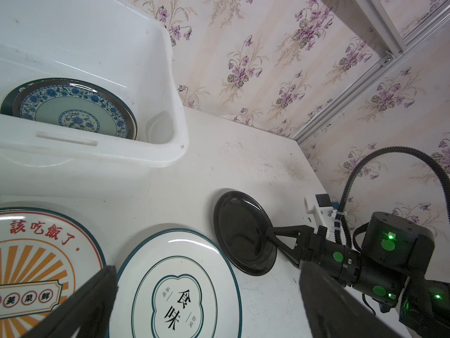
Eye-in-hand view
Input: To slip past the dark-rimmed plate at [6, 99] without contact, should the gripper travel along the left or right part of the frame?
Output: Right
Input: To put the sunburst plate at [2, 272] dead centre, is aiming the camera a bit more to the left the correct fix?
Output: Yes
